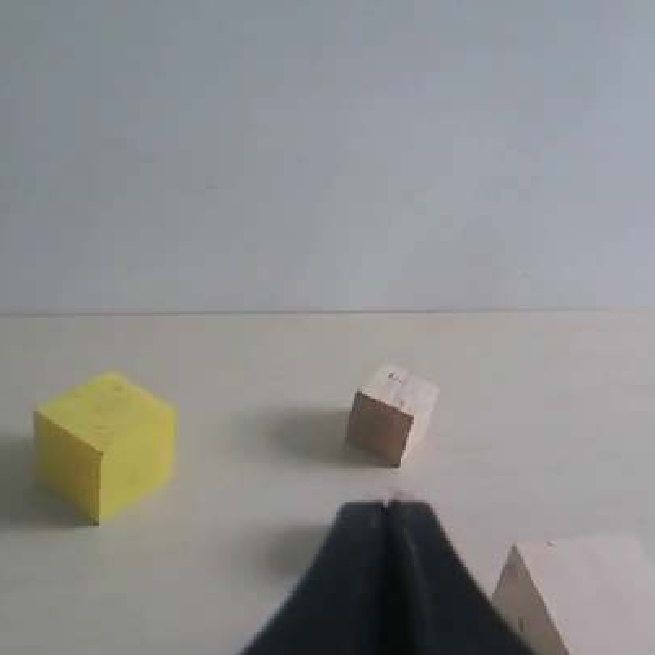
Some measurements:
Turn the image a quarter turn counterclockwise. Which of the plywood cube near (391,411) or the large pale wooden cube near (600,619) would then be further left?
The plywood cube.
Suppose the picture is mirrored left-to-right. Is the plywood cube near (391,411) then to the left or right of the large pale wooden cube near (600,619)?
Right.
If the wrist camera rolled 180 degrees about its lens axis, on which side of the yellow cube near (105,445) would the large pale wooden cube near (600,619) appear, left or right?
Left.
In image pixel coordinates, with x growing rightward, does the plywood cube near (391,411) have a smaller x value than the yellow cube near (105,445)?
No.
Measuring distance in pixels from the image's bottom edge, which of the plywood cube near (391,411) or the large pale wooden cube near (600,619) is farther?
The plywood cube.
